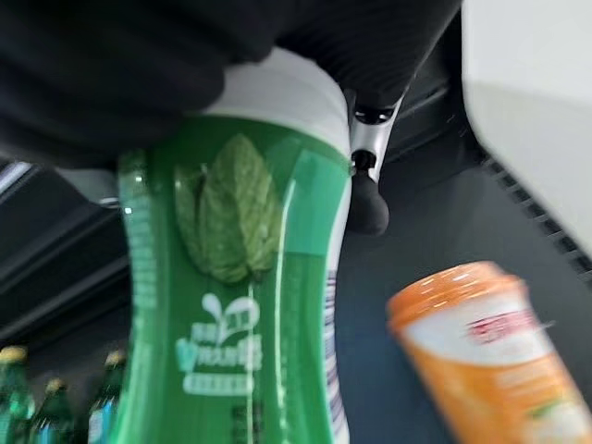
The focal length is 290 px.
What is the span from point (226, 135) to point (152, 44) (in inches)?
0.66

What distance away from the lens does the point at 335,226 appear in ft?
0.20

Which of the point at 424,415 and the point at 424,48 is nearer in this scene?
the point at 424,48

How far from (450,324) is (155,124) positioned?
212 mm

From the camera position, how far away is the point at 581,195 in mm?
267

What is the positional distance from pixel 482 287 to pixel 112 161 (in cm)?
22.2

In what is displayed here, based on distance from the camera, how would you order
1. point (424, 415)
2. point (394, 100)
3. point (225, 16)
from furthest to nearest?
1. point (424, 415)
2. point (394, 100)
3. point (225, 16)

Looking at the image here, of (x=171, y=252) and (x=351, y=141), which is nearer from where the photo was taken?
(x=171, y=252)

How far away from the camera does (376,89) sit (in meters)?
0.08

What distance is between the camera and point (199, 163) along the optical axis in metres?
0.05

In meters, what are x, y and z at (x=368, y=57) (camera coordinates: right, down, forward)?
(0.019, -0.039, 0.064)

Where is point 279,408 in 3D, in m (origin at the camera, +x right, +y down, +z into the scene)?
(0.000, 0.030, 0.051)

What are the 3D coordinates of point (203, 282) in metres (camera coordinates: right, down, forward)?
(-0.014, 0.008, 0.051)

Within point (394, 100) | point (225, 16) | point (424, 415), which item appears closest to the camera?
point (225, 16)

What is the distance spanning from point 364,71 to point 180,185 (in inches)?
1.96

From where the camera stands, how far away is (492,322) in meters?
0.18

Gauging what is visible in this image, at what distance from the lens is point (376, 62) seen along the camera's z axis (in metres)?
0.07

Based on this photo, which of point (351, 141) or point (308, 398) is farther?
point (351, 141)

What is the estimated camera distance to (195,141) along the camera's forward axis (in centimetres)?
5.3

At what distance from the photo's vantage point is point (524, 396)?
169 mm

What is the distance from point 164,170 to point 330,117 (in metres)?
0.04

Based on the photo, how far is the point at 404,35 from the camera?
59 millimetres
